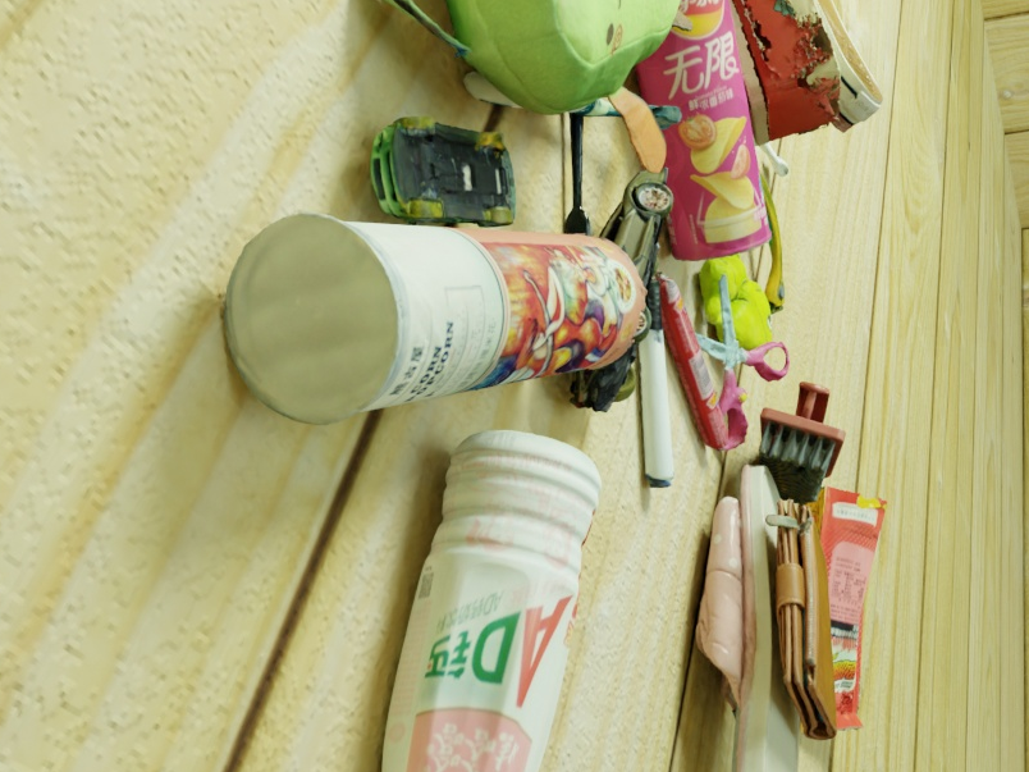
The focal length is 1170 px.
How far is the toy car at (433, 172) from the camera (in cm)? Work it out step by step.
Edges: (370, 172), (513, 172)
Real span across the line of sight ≈ 6.2 cm
Span in pixels = 513 - 370 = 143 px
Distance from the camera = focal length × real span / span in pixels = 1170 × 6.2 / 143 = 50.7 cm
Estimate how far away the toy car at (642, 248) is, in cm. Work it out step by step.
Edges: (650, 172), (599, 411)
Real span across the line of sight ≈ 13.7 cm
Span in pixels = √((650 - 599)² + (411 - 172)²) = 244 px
Distance from the camera = focal length × real span / span in pixels = 1170 × 13.7 / 244 = 65.7 cm
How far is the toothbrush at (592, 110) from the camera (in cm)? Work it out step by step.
Edges: (463, 82), (680, 121)
Real span across the line of sight ≈ 12.1 cm
Span in pixels = √((680 - 463)² + (121 - 82)²) = 220 px
Distance from the camera = focal length × real span / span in pixels = 1170 × 12.1 / 220 = 64.3 cm
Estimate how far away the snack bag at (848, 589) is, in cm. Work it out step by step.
Edges: (865, 497), (839, 730)
Real span across the line of sight ≈ 20.6 cm
Span in pixels = √((865 - 839)² + (730 - 497)²) = 234 px
Distance from the camera = focal length × real span / span in pixels = 1170 × 20.6 / 234 = 103.0 cm
